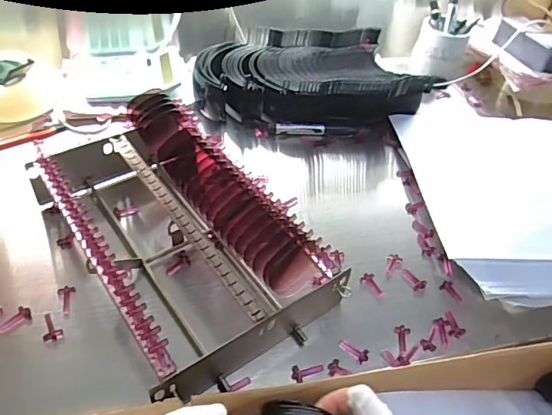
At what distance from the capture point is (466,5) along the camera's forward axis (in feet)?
3.070

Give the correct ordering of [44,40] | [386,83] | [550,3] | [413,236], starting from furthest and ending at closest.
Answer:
[550,3] > [44,40] > [386,83] > [413,236]

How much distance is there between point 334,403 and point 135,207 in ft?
1.279

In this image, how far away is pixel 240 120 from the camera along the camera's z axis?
0.720 m

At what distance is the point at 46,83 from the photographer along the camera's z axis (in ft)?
2.278

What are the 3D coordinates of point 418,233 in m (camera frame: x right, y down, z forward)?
(0.174, 0.031, 0.578)

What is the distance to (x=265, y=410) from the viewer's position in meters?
0.359

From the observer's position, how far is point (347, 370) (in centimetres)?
43.9

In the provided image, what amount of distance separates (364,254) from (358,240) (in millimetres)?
22

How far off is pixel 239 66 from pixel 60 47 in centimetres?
34.1

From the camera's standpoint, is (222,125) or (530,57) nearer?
(222,125)

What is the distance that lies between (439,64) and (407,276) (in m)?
0.501

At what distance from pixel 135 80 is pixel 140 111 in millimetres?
216

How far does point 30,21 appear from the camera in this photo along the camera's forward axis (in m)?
0.833

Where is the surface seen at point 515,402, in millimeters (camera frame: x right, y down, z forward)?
(236, 191, 465)

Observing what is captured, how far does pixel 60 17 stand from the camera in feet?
2.676

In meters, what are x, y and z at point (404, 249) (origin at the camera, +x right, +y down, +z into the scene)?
(0.149, 0.049, 0.552)

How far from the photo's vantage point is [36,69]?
689 mm

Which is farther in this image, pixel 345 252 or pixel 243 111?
pixel 243 111

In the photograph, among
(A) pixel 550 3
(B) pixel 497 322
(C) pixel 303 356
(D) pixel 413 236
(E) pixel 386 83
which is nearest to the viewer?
(C) pixel 303 356

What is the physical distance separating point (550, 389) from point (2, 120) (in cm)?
74.3

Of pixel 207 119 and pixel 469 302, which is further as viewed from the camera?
pixel 207 119

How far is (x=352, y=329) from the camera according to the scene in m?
0.476
